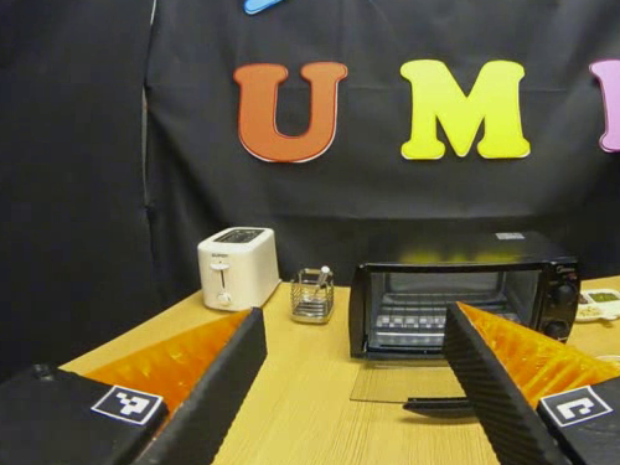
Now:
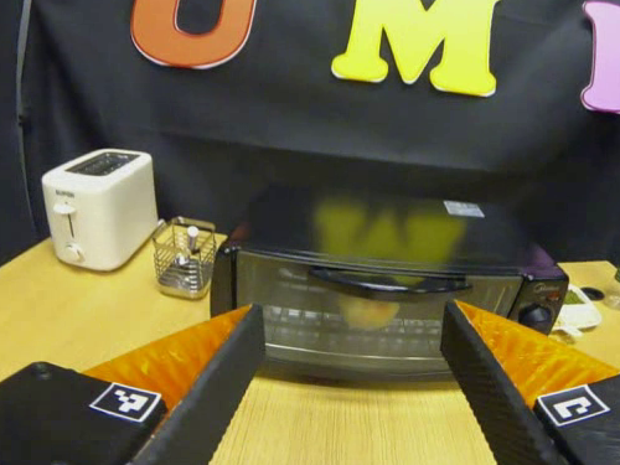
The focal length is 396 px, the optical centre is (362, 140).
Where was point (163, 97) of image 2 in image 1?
[272, 187]
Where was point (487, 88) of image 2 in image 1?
[524, 150]
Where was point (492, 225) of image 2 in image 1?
[536, 245]
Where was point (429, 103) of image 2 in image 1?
[480, 169]
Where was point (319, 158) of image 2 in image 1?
[403, 220]
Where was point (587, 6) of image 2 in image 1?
[593, 67]
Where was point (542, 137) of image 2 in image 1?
[573, 180]
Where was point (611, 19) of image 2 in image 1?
[615, 73]
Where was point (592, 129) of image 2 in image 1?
[614, 167]
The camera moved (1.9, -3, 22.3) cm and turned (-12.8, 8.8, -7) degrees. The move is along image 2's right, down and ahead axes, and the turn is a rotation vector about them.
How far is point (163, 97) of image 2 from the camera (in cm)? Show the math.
Match in image 1: (272, 187)
Lens distortion: too large to triangulate
Depth by eye ~ 70.7 cm
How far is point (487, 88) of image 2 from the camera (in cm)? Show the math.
Match in image 1: (524, 150)
Lens distortion: too large to triangulate
Depth by eye ~ 75.1 cm
